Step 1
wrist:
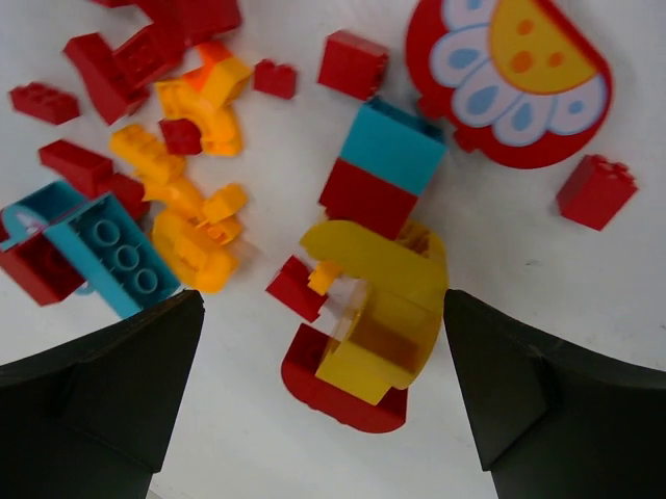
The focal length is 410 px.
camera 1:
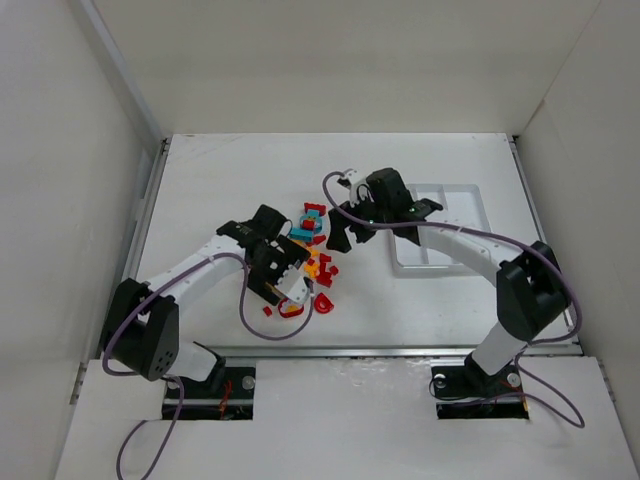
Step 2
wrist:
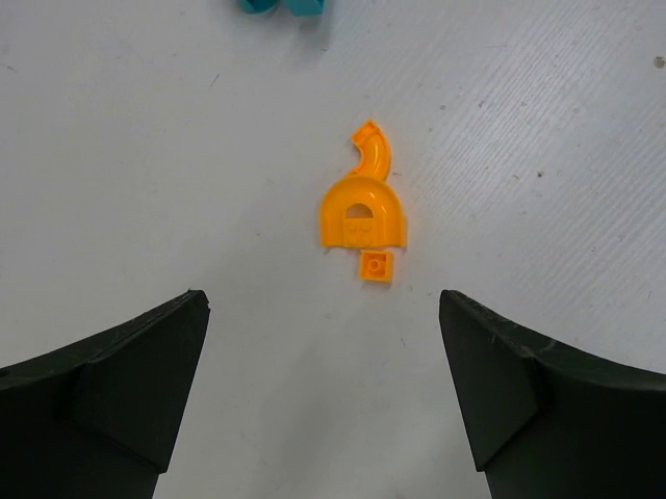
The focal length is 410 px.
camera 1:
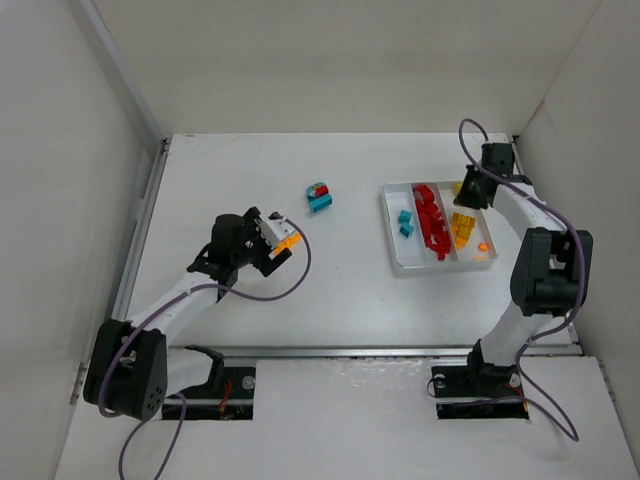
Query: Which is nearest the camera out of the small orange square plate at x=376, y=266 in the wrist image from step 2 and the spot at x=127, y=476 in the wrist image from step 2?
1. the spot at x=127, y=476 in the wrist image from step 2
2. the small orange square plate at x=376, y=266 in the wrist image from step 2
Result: 1
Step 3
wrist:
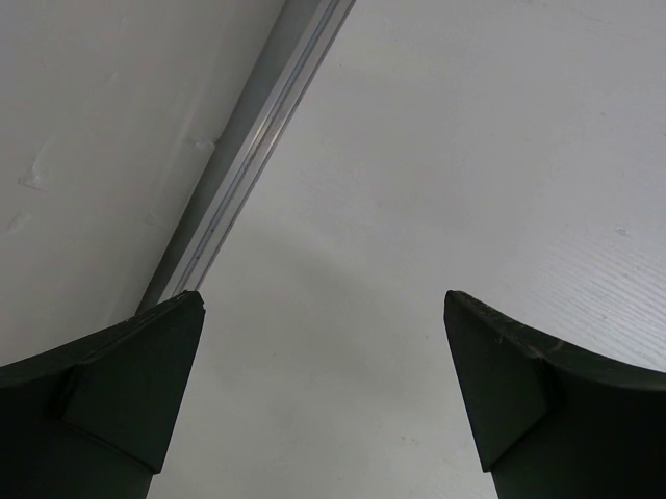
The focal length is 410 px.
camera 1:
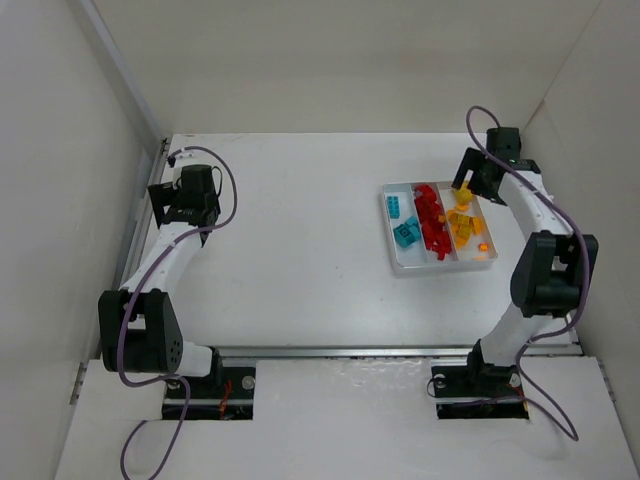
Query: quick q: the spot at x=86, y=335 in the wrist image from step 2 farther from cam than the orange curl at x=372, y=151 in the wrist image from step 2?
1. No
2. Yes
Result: 2
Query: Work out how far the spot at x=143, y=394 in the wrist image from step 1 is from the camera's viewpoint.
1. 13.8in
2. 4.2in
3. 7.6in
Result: 2
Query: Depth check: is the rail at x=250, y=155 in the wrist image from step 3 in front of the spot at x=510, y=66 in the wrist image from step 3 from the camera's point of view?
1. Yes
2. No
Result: 2
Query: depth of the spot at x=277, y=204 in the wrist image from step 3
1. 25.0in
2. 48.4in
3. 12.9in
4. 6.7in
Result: 3
